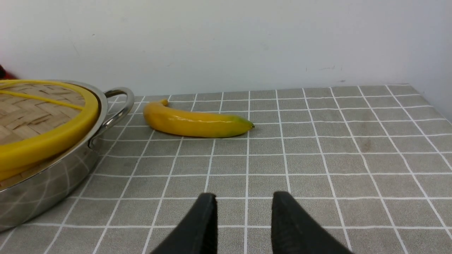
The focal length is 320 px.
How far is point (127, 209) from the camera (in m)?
0.344
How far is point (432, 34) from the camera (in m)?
0.518
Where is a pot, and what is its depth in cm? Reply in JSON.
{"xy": [32, 194], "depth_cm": 30.7}
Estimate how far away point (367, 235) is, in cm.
29.9
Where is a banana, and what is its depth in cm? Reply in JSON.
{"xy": [200, 124], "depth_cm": 45.1}
